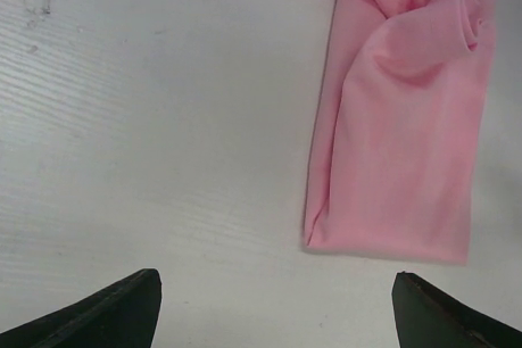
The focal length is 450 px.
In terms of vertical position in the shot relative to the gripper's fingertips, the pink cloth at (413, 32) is further up.
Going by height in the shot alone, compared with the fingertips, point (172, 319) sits lower.
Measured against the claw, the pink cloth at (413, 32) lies right.
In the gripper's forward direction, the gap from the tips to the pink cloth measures 221 millimetres.
